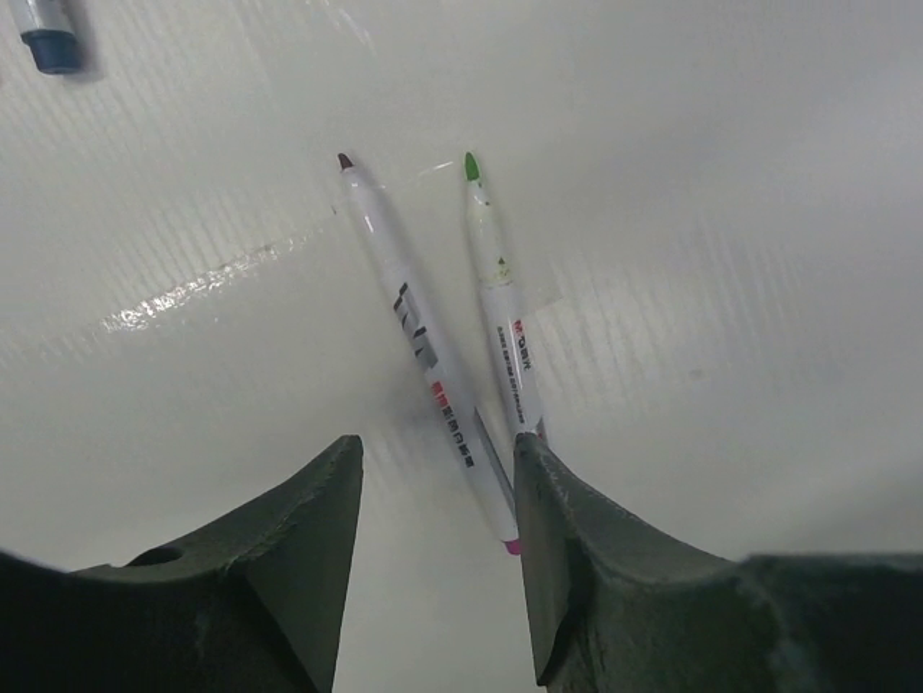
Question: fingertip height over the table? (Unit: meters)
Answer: 0.025

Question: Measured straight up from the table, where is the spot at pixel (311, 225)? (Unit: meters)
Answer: 0.000

